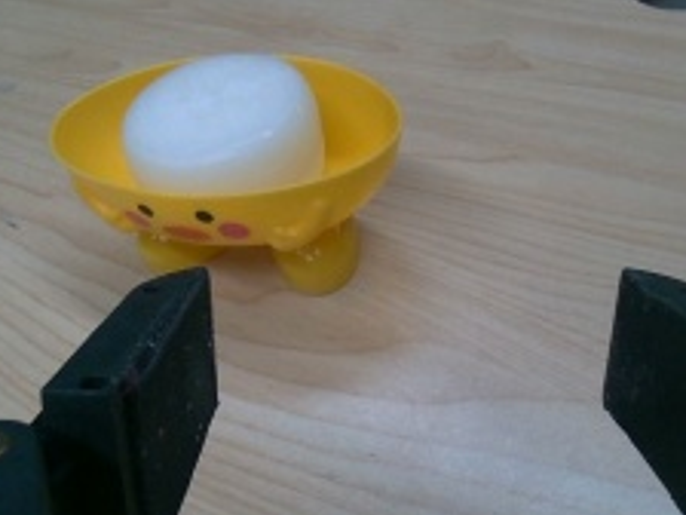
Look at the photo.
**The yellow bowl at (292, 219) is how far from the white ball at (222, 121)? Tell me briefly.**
Straight-line distance, the white ball at (222, 121) to the yellow bowl at (292, 219): 3.8 cm.

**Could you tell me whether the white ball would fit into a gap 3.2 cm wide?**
No

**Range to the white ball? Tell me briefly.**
The camera sees the white ball at a depth of 20.6 cm.

